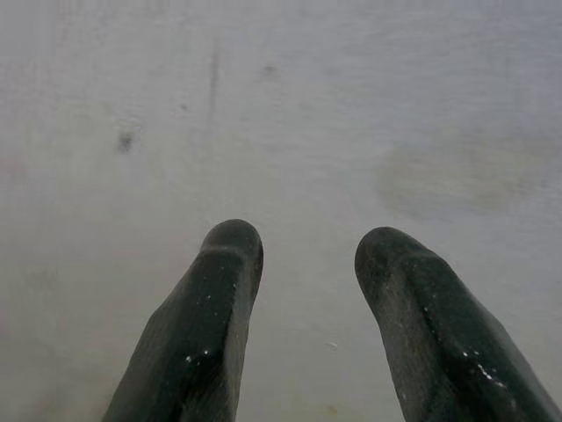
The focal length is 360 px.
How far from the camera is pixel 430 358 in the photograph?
0.202 feet

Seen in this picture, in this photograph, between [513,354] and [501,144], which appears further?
[501,144]

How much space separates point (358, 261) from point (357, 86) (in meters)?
0.113

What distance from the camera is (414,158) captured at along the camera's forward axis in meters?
0.190

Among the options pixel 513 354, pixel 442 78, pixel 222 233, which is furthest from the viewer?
pixel 442 78

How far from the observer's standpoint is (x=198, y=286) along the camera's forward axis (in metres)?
0.066

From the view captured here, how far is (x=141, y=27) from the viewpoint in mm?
203

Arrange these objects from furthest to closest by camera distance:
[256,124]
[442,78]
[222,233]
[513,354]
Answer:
[256,124] → [442,78] → [222,233] → [513,354]

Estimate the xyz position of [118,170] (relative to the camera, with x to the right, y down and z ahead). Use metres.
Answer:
(-0.119, -0.027, 0.251)

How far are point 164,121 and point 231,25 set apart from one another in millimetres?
73

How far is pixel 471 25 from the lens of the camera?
0.160m

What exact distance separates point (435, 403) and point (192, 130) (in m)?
0.199

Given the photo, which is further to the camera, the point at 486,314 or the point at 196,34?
the point at 196,34

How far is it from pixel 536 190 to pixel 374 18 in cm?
11.9

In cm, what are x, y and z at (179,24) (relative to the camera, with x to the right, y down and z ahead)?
(-6.0, -10.2, 19.7)

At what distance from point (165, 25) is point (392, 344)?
20.1 cm

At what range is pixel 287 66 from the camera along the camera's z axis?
0.189 metres

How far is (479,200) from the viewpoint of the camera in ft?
0.627

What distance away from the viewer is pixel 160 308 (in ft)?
0.217

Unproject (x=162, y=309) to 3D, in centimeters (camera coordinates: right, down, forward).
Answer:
(-2.3, 1.8, 6.5)

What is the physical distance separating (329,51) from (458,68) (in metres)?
0.062

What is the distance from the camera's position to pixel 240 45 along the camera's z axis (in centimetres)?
19.2
